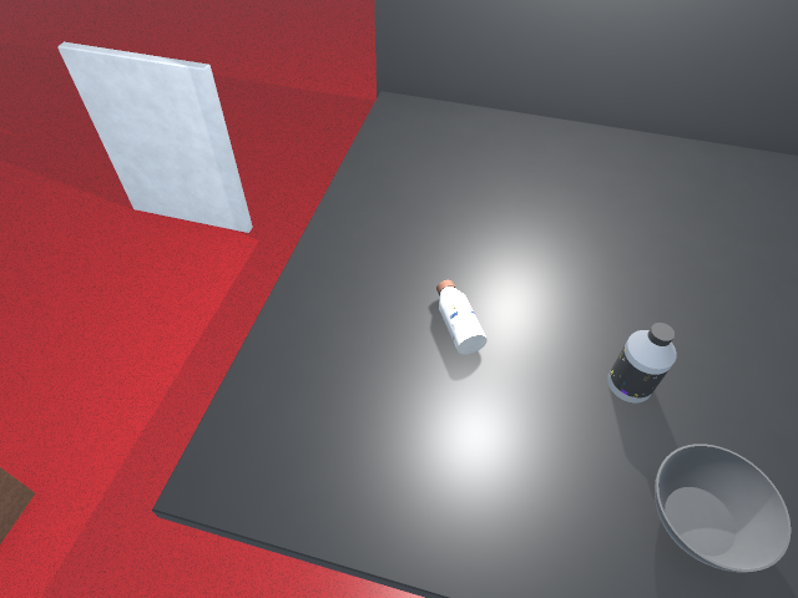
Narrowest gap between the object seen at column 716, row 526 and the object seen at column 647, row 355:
9.8 cm
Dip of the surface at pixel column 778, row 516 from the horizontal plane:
74 deg
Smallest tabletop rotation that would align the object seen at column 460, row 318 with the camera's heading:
17 deg
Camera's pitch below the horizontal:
51 deg
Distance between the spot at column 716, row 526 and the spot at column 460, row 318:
42.7 cm
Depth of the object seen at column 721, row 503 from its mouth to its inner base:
6.1 cm
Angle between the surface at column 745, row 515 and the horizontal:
57 deg
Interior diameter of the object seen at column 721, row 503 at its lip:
14.4 cm
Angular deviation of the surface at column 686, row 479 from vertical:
34 deg
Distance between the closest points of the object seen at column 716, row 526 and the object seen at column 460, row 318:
28.8 cm
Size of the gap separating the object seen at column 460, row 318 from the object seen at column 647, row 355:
18.8 cm
